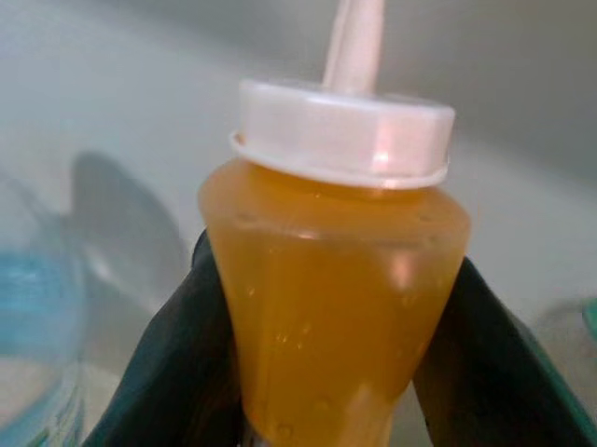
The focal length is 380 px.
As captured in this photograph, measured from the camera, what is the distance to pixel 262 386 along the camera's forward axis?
6.1 centimetres

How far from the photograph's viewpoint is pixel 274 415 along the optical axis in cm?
6.2

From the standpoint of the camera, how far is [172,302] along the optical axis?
0.065 meters

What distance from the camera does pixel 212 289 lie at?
5.8 cm

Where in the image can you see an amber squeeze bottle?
(337,278)

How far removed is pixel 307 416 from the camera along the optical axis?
62mm

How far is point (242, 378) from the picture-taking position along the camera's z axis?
2.43 inches

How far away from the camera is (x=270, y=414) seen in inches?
2.45

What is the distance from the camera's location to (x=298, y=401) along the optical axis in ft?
0.201
